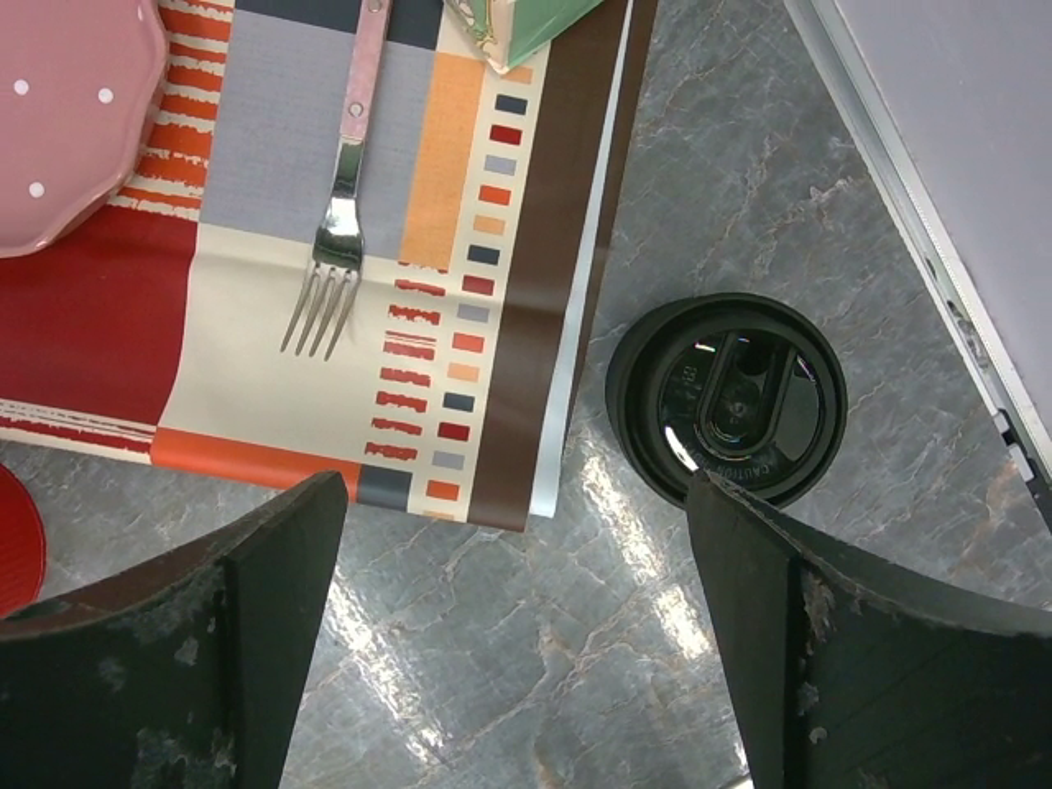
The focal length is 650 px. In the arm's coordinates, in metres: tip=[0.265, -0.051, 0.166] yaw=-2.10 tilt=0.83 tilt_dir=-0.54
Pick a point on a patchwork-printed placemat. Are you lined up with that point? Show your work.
Patchwork-printed placemat: pixel (143, 324)
Going straight down, the gripper lands at: (512, 430)
Offset right in the image ≈ -0.168 m
Offset up in the image ≈ 0.049 m
Image right, in the arm's axes = (cos(yaw), sin(yaw)) = (cos(-2.10), sin(-2.10)) = (-0.505, -0.863)
Image up, in the arm's axes = (-sin(yaw), cos(yaw)) = (0.863, -0.505)
Move = offset right × image right + offset up × image up = -0.168 × (-0.505, -0.863) + 0.049 × (0.863, -0.505) = (0.127, 0.120) m
New position = tip + move = (0.265, -0.051) + (0.127, 0.120) = (0.392, 0.069) m
Distance to move = √(0.127² + 0.120²) = 0.175 m
Lined up (within 0.02 m)? 0.175 ≥ 0.02, so no
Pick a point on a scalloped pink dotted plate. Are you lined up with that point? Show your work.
Scalloped pink dotted plate: pixel (86, 61)
Going straight down, the gripper lands at: (512, 430)
Offset right in the image ≈ -0.185 m
Offset up in the image ≈ 0.163 m
Image right, in the arm's axes = (cos(yaw), sin(yaw)) = (cos(-2.10), sin(-2.10)) = (-0.505, -0.863)
Image up, in the arm's axes = (-sin(yaw), cos(yaw)) = (0.863, -0.505)
Move = offset right × image right + offset up × image up = -0.185 × (-0.505, -0.863) + 0.163 × (0.863, -0.505) = (0.234, 0.077) m
New position = tip + move = (0.265, -0.051) + (0.234, 0.077) = (0.499, 0.026) m
Distance to move = √(0.234² + 0.077²) = 0.246 m
Lined up (within 0.02 m)? 0.246 ≥ 0.02, so no
